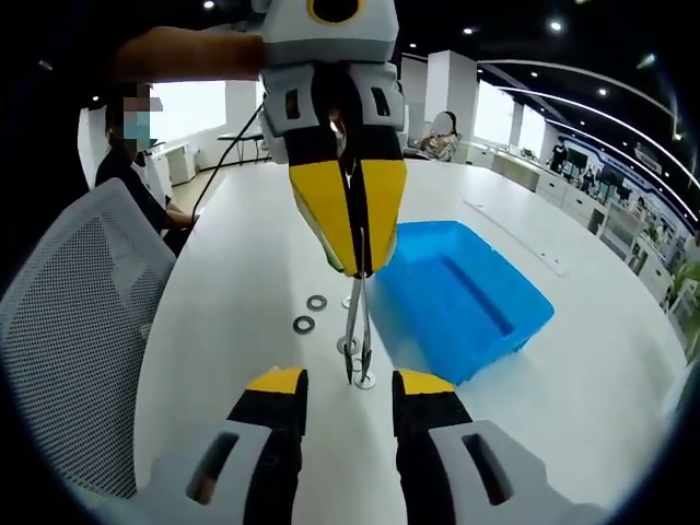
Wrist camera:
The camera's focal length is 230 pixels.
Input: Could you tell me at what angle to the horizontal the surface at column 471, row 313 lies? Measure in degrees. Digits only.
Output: 0
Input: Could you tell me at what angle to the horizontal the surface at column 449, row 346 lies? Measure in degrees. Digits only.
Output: 88
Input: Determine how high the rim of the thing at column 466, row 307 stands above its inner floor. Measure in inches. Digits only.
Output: 2.0
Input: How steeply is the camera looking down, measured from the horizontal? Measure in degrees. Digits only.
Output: 37
